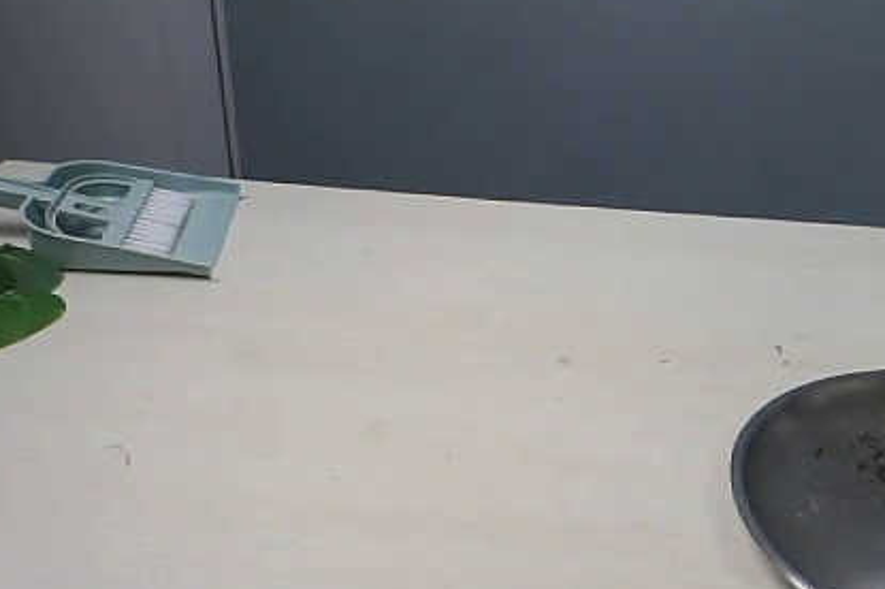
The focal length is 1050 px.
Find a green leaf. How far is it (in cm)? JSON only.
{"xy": [35, 274], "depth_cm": 58.5}
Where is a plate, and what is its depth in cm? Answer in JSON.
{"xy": [875, 534], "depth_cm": 40.5}
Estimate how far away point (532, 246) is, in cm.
63.3
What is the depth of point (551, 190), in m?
0.982
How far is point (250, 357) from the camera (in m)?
0.522
